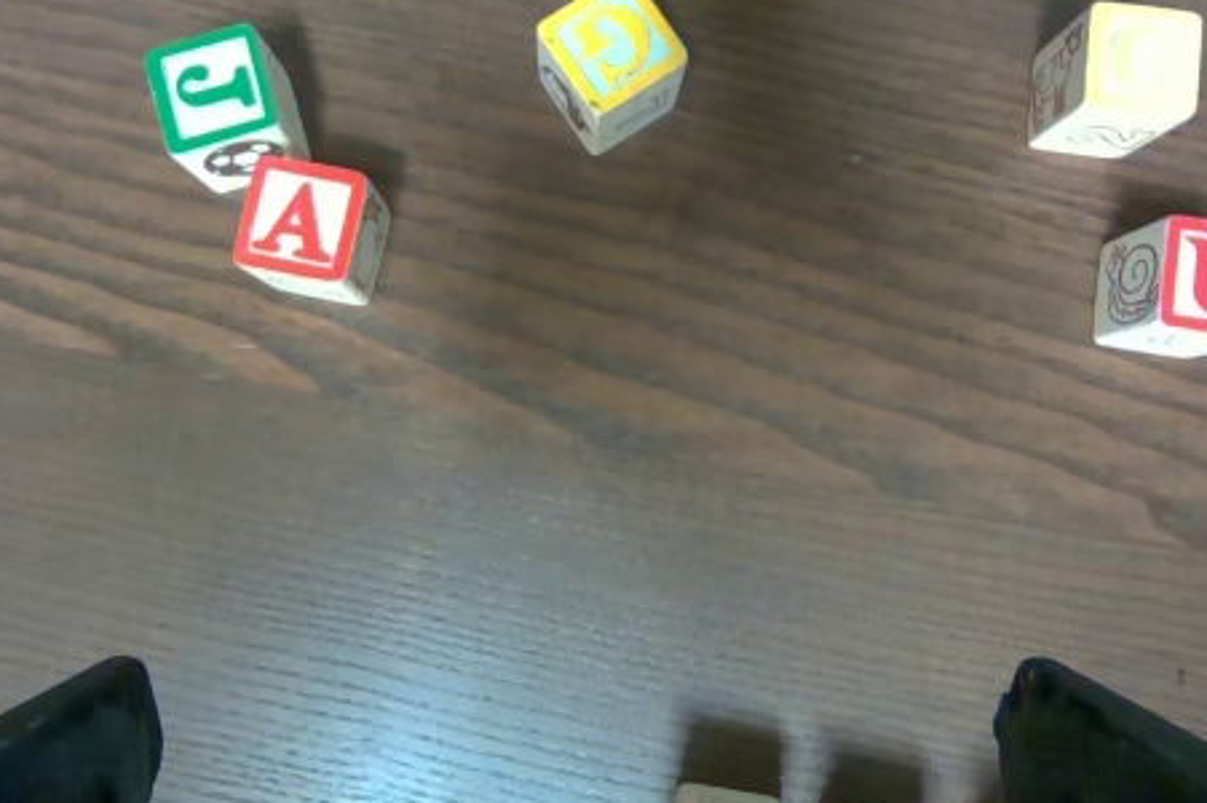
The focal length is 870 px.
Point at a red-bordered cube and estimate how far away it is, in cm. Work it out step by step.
Position in the image: (317, 218)
Endpoints: (245, 214), (383, 245)
Size in the image = √((383 - 245)² + (245 - 214)²) = 141 px
Real size ≈ 3.6 cm
Depth = focal length × real size / size in the image = 870 × 3.6 / 141 = 22.2 cm
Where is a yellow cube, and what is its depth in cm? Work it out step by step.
Position in the image: (1120, 65)
Endpoints: (1109, 155), (1123, 4)
Size in the image = √((1123 - 1109)² + (155 - 4)²) = 152 px
Real size ≈ 4.0 cm
Depth = focal length × real size / size in the image = 870 × 4.0 / 152 = 22.9 cm
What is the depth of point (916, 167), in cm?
25.5
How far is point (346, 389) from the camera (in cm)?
25.0
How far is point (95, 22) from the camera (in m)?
0.26
